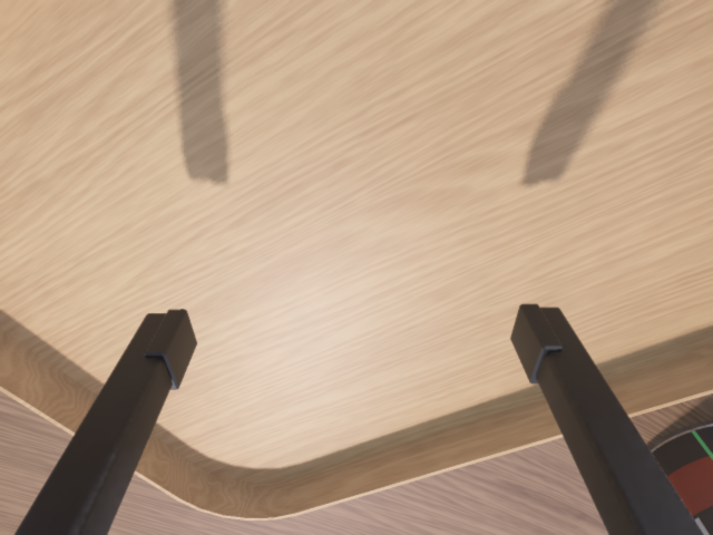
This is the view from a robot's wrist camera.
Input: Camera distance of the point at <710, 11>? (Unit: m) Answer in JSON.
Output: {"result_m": 0.104}
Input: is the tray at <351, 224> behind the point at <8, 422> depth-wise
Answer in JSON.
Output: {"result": false}
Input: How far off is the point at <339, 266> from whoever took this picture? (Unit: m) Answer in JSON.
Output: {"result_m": 0.148}
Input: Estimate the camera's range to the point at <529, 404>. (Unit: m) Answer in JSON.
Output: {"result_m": 0.190}
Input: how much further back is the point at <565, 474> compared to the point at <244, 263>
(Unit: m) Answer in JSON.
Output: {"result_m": 0.084}
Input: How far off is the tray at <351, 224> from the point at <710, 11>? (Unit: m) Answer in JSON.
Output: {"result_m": 0.109}
